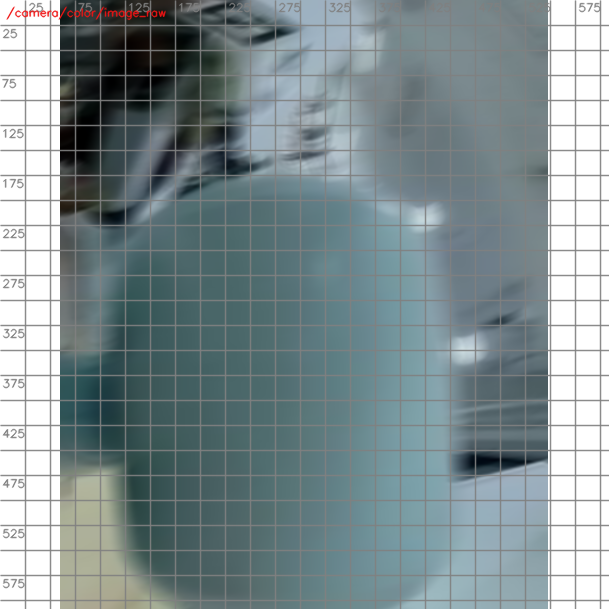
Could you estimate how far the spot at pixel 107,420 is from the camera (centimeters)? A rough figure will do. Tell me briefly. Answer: About 6 cm from the camera.
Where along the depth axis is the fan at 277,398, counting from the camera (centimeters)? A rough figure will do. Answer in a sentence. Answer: Its depth is about 5 cm.
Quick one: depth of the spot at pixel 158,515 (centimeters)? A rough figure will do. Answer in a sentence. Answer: It's about 5 cm away.
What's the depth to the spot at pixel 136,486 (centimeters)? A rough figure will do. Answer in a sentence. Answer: That's 5 cm.
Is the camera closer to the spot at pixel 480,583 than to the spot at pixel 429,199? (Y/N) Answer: Y
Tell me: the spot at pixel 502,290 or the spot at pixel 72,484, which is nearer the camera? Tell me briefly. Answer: The spot at pixel 72,484, it seems.
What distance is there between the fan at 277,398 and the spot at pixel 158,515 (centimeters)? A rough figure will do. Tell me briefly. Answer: Looks like 3 cm.
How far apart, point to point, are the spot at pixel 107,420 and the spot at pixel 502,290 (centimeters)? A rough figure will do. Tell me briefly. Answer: Around 599 cm.
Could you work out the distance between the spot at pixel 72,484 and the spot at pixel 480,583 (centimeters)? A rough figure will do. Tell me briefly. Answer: Somewhere around 148 cm.
